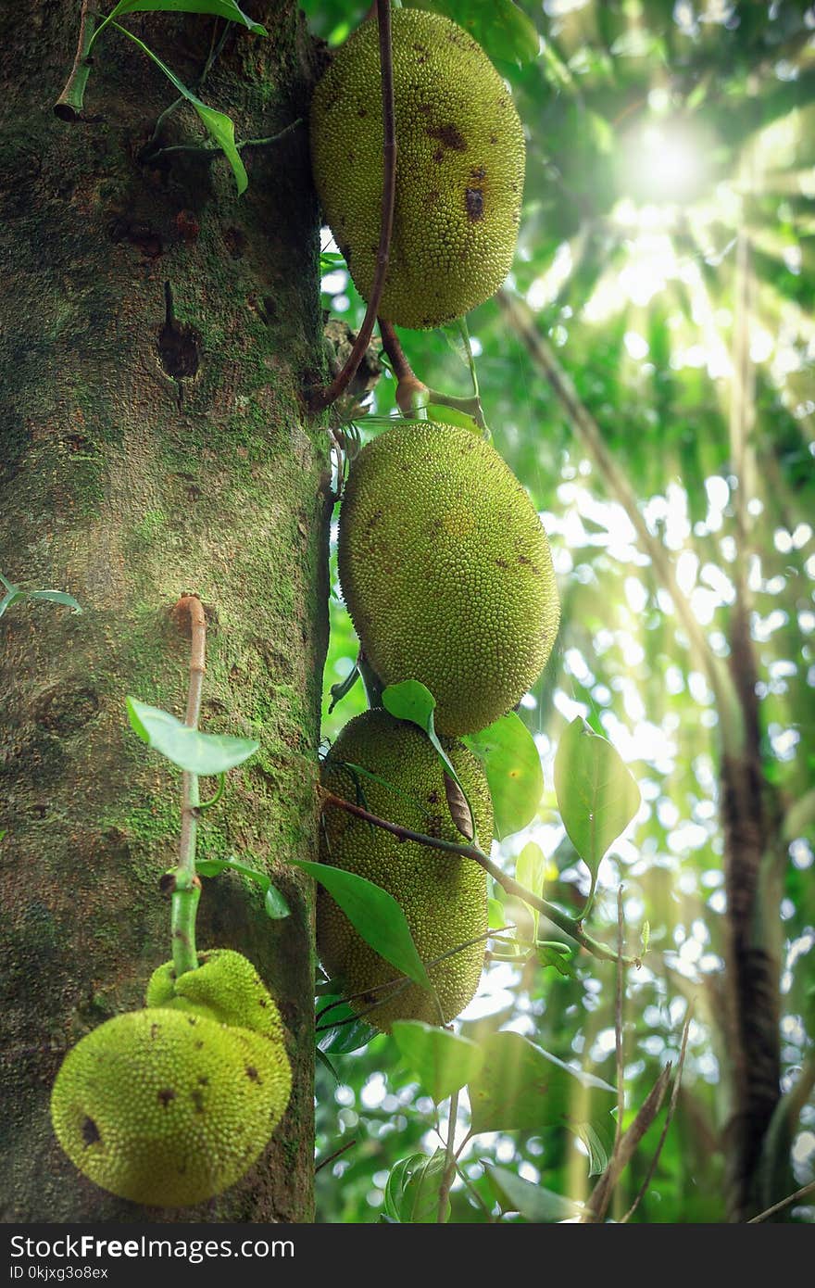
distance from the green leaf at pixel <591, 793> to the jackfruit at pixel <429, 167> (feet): 2
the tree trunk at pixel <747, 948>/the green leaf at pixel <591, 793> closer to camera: green leaf
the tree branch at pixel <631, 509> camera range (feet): 13
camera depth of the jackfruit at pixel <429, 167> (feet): 6
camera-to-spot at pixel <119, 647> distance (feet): 5
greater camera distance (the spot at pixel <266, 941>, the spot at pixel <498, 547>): spot at pixel <498, 547>
